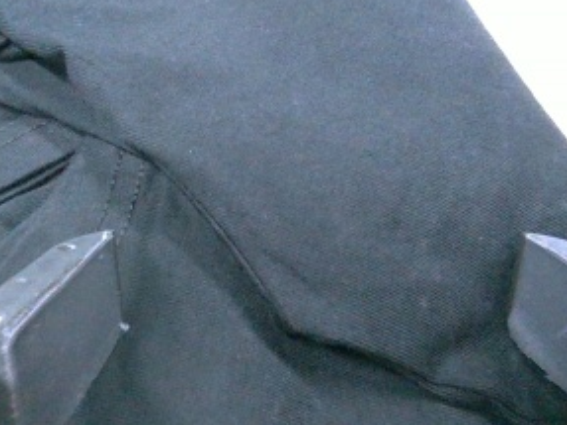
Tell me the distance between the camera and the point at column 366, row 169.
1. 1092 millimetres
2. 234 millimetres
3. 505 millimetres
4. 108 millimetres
4
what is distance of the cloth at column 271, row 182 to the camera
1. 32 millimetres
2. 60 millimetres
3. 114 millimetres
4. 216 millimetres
3
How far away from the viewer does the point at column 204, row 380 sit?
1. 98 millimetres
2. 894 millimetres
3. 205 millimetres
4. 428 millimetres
1
